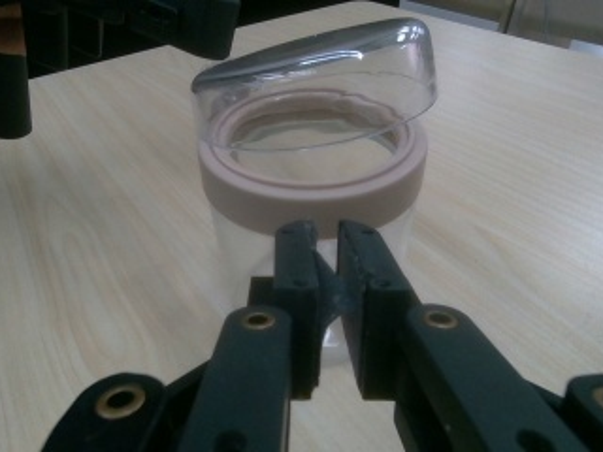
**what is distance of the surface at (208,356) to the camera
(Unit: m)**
0.181 m

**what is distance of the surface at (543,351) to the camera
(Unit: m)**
0.182 m

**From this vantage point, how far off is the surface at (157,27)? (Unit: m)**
0.162 m

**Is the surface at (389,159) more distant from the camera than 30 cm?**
No

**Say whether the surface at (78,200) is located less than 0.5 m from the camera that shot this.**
Yes

